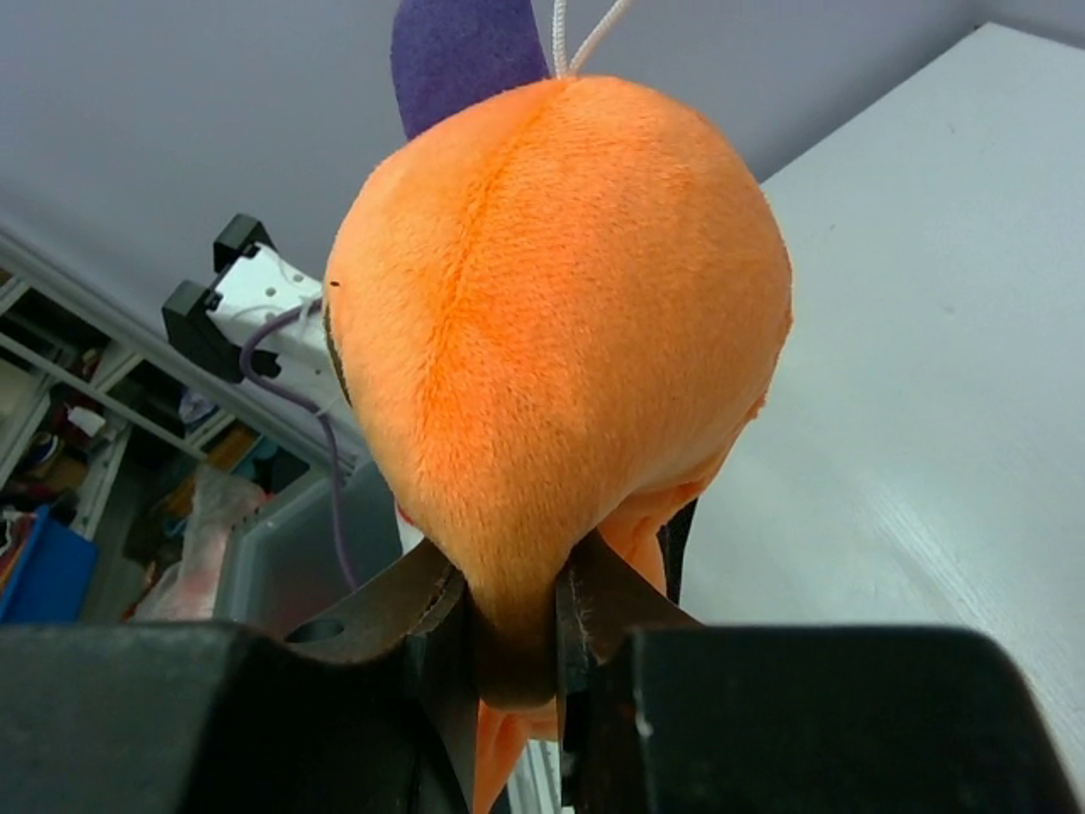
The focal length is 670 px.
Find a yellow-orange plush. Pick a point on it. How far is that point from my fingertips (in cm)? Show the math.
Where the fingertips would meet: at (522, 498), depth ≈ 14.9 cm
Yellow-orange plush: at (560, 278), depth ≈ 9.3 cm
Forward = object depth - fingertip depth = 9.3 - 14.9 = -5.6 cm
Right of the fingertips ≈ 0.7 cm
Down from the fingertips ≈ -3.8 cm
Straight-line distance = √(forward² + right² + down²) = √((-5.6)² + 0.7² + (-3.8)²) = 6.8 cm
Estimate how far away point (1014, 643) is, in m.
0.435
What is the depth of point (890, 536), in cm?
51.8
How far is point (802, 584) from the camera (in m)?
0.539
